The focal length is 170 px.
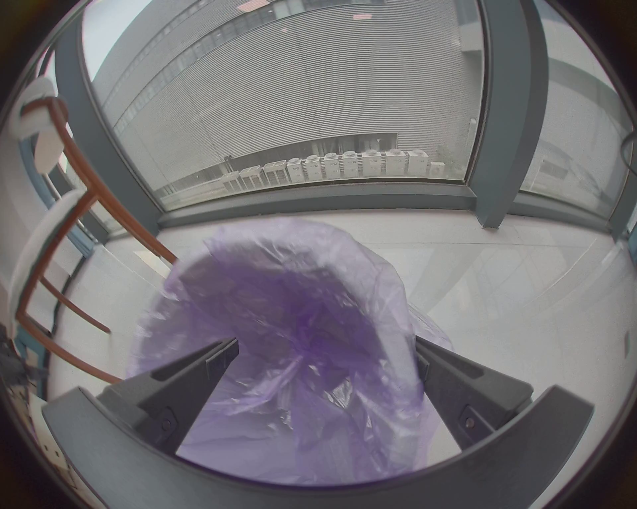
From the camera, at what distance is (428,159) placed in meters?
0.42

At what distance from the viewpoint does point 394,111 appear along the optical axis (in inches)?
13.34

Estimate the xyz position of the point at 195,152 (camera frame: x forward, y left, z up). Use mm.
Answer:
(492, 447, 377)

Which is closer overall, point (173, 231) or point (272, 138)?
point (272, 138)

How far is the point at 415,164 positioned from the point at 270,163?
45.6cm

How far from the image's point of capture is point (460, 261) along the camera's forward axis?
13.20 inches

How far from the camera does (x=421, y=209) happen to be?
17.89 inches

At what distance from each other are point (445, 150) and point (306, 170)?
433 mm

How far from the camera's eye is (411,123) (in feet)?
1.15

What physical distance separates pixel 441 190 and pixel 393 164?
0.529 ft

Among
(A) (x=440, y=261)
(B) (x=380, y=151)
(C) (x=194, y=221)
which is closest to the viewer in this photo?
(A) (x=440, y=261)

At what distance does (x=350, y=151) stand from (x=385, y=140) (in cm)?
10.4

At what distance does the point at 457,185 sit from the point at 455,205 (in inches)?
2.93

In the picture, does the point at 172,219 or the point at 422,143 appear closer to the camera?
the point at 422,143

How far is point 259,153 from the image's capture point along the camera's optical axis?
1.614 ft

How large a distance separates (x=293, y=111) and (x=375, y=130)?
226 mm

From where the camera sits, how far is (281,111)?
38.3 centimetres

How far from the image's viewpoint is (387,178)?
0.49 metres

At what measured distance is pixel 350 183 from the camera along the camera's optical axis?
0.52m

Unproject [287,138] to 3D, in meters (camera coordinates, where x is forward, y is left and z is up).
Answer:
(0.446, 0.088, 0.345)

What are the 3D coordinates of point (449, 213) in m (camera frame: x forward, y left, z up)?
(0.426, -0.389, 0.124)

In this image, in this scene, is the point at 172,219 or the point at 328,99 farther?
the point at 172,219

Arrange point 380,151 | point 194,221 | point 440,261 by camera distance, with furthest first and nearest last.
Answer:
1. point 194,221
2. point 380,151
3. point 440,261
